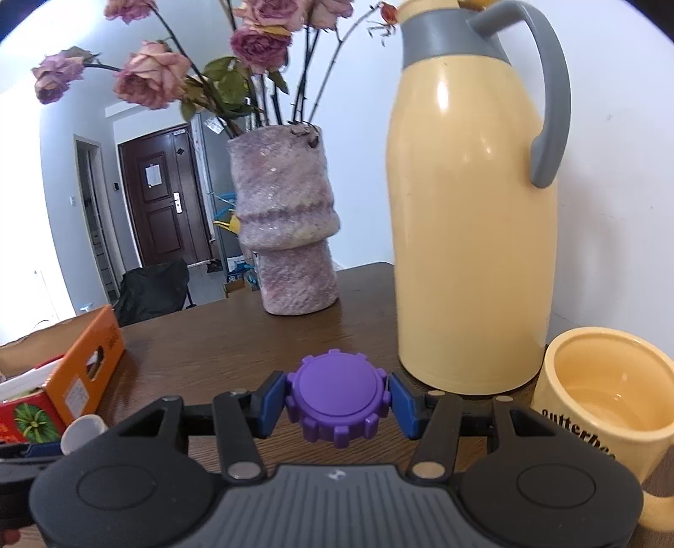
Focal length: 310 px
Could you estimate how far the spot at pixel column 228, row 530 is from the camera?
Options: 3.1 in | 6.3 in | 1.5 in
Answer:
1.5 in
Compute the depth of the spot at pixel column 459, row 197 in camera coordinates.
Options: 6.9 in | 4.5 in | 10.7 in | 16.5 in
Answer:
6.9 in
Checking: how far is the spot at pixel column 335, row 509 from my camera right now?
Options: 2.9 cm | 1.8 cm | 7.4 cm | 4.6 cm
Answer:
4.6 cm
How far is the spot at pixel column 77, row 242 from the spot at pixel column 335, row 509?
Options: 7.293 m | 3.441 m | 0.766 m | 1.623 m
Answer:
3.441 m
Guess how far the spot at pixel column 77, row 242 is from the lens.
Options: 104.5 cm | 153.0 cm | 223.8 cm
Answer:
223.8 cm
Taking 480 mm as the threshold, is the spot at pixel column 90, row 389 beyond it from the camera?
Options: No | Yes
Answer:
No
